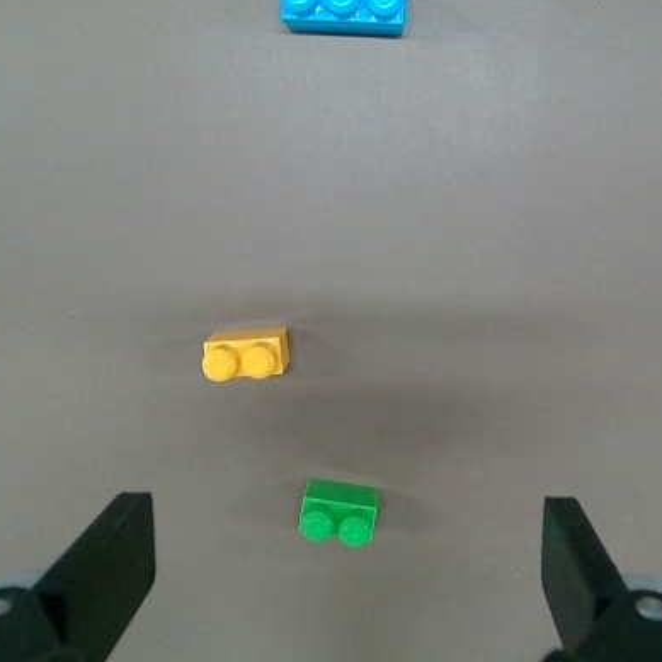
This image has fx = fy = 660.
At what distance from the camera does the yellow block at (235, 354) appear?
Around 0.528 metres.
